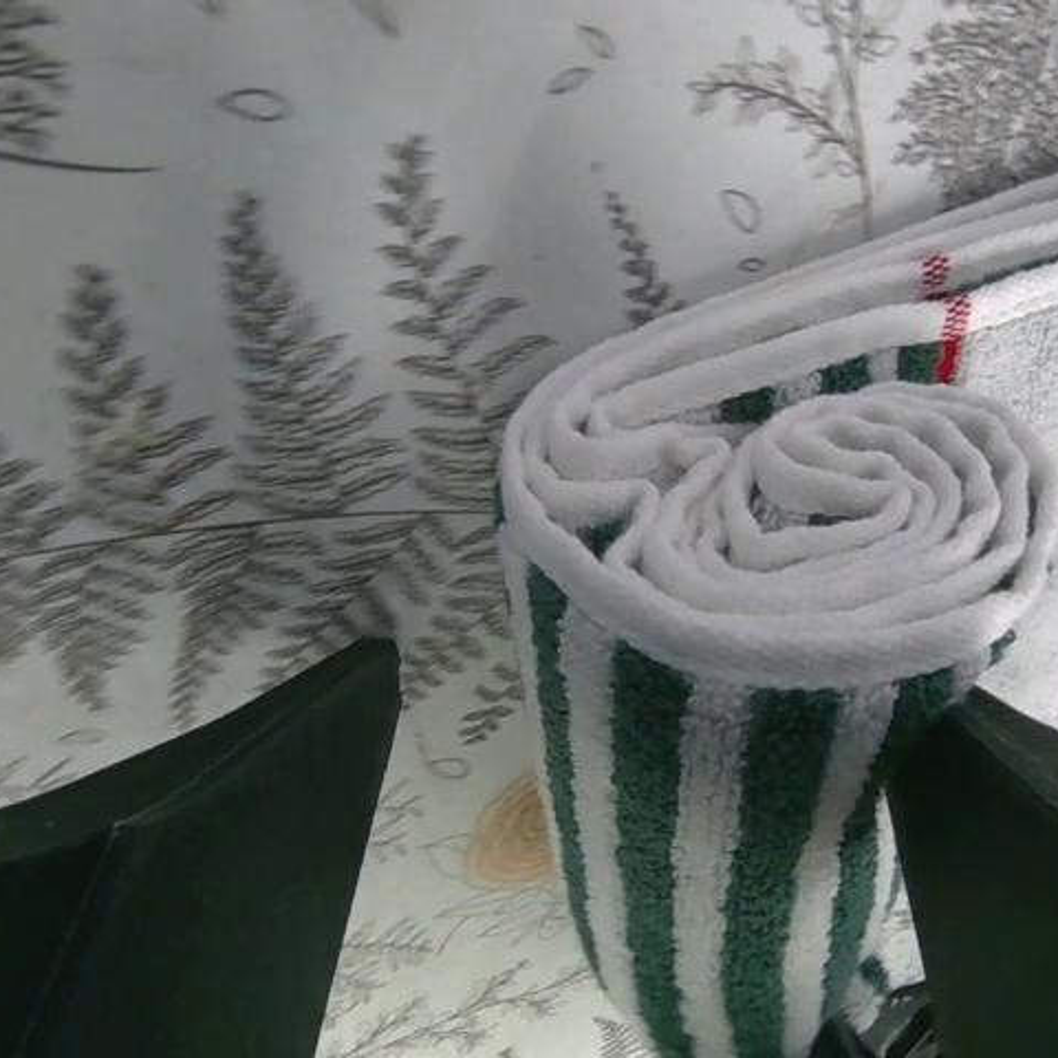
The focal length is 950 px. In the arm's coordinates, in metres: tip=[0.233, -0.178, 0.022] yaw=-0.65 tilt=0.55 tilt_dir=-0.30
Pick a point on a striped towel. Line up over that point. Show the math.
Striped towel: pixel (783, 541)
Going straight down, the gripper lands at: (631, 662)
Gap right in the picture ≈ 0.008 m
Gap up in the picture ≈ 0.040 m
Picture right, in the arm's axes = (cos(yaw), sin(yaw)) = (cos(-0.65), sin(-0.65)) = (0.796, -0.605)
Picture up, in the arm's axes = (-sin(yaw), cos(yaw)) = (0.605, 0.796)
Move = gap right · picture right + gap up · picture up = 0.008 · (0.796, -0.605) + 0.040 · (0.605, 0.796) = (0.031, 0.027) m
Goal = tip + move = (0.233, -0.178) + (0.031, 0.027) = (0.264, -0.151) m
Length of the move = √(0.031² + 0.027²) = 0.041 m
Lined up before moving (within 0.02 m)? 0.041 ≥ 0.02, so no
